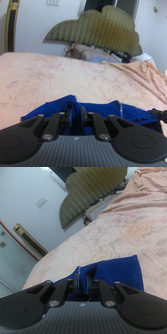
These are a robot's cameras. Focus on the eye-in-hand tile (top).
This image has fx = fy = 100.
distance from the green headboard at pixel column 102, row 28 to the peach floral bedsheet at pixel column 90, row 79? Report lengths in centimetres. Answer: 121 cm
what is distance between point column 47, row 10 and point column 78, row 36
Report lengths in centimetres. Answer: 56 cm
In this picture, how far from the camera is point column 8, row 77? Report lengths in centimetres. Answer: 27 cm
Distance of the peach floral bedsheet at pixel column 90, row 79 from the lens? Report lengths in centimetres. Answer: 42 cm
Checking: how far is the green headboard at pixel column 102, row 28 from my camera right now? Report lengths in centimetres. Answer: 126 cm
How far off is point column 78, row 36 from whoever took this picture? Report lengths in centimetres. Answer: 121 cm
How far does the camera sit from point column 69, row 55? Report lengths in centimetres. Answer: 121 cm
